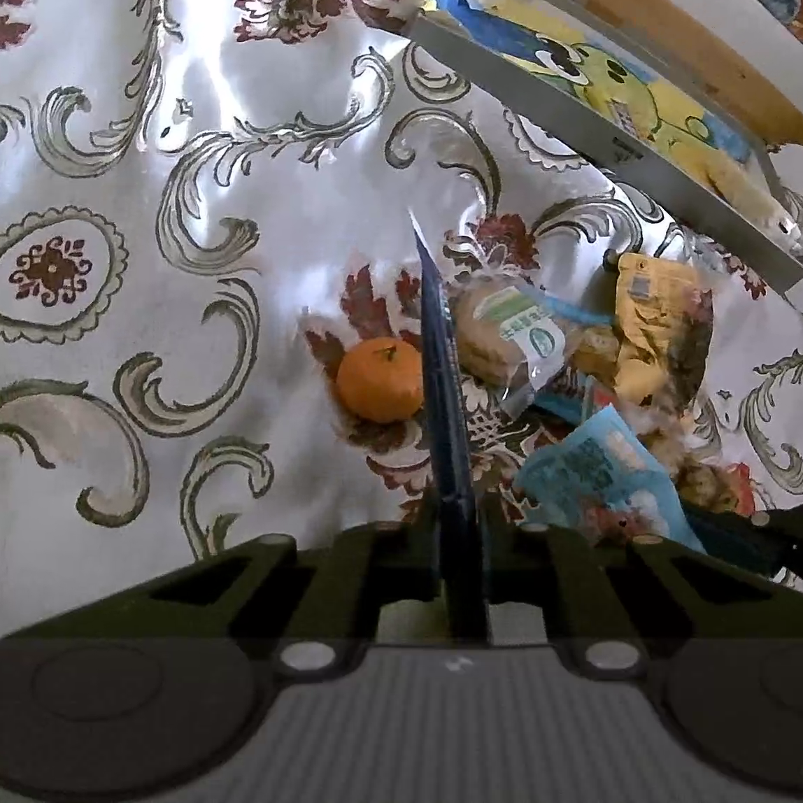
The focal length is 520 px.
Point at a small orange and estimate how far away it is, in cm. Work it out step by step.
Pixel: (380, 371)
Edges: (377, 338), (381, 423)
Apparent size = sqrt((381 - 377)^2 + (423 - 338)^2) = 85 px
Actual size ≈ 3.5 cm
Distance = focal length * actual size / apparent size = 520 * 3.5 / 85 = 21.4 cm
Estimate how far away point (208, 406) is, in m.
0.172
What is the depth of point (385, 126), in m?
0.264
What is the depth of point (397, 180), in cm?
27.2
